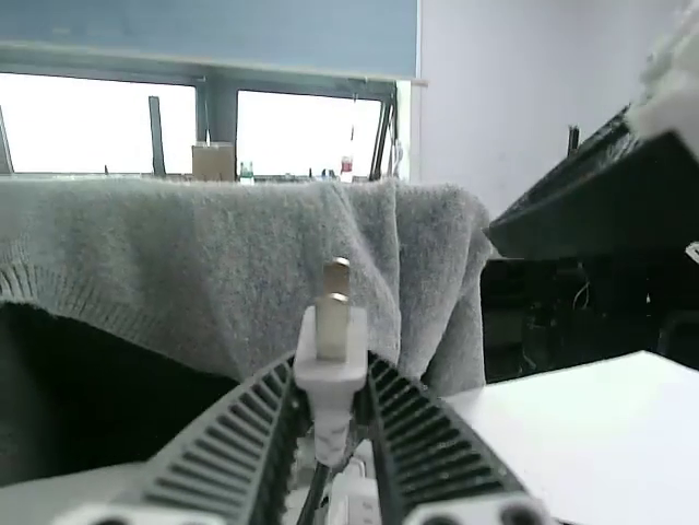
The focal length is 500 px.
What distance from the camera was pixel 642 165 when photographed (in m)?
0.095

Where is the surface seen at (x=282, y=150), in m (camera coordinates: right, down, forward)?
(-0.272, -0.510, 2.346)

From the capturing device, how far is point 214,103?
7.203 ft

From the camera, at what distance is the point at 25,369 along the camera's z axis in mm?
459

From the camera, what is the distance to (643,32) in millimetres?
2485

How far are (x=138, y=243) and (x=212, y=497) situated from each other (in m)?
0.360

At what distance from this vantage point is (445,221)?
17.99 inches

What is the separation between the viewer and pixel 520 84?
2.451 meters

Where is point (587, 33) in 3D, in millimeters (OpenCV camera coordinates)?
(1220, -1107, 2450)

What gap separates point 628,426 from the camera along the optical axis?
1.553ft

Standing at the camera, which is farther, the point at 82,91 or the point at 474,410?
the point at 82,91

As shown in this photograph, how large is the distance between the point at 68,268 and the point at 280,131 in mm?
2006

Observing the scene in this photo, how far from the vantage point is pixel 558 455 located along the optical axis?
42.4 centimetres

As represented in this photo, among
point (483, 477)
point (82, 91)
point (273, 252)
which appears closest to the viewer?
point (483, 477)

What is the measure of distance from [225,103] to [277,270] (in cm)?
200.0

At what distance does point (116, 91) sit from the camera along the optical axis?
6.828 ft

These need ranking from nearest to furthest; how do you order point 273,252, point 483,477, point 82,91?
1. point 483,477
2. point 273,252
3. point 82,91

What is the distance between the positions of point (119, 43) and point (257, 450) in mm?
2145

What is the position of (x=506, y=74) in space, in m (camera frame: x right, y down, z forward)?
(0.810, -0.890, 2.420)

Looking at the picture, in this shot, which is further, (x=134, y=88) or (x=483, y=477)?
(x=134, y=88)

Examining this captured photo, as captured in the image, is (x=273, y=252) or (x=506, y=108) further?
(x=506, y=108)

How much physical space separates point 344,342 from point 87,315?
37.2 centimetres

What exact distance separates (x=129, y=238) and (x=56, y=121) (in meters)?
2.000
